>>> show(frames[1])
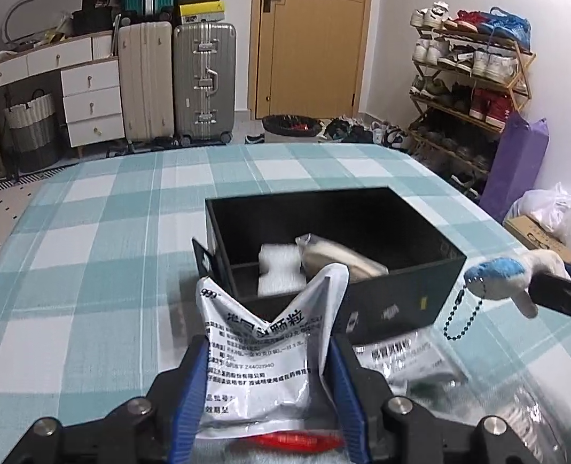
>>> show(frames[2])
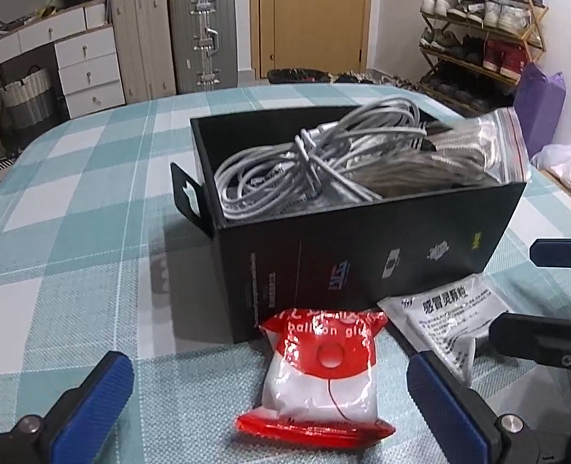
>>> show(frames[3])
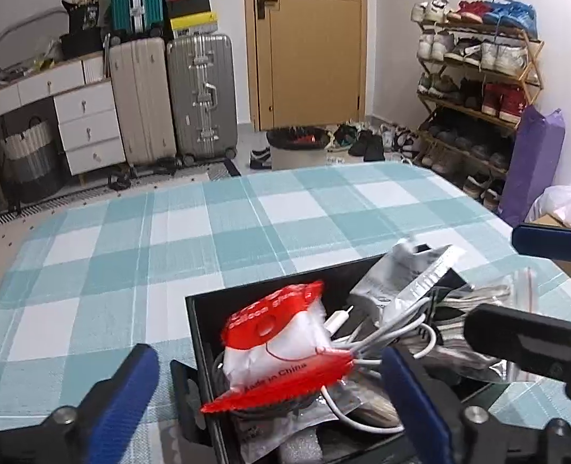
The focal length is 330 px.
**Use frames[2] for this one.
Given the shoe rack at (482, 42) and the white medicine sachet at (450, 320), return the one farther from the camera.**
The shoe rack.

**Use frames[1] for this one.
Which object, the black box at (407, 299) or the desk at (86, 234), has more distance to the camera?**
The desk.

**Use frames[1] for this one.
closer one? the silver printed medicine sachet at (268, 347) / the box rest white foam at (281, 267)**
The silver printed medicine sachet.

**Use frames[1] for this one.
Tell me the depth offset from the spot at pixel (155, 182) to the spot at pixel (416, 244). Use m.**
-0.172 meters.

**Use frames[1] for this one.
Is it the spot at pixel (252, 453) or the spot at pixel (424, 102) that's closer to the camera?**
The spot at pixel (252, 453).

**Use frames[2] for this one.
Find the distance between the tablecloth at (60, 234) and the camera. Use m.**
0.218 meters.

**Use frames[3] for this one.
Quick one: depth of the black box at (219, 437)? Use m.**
0.114 meters.

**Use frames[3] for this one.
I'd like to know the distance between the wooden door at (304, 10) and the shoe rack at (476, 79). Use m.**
1.311 meters.

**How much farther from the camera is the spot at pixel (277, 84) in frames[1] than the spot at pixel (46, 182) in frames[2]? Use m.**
2.034 meters.

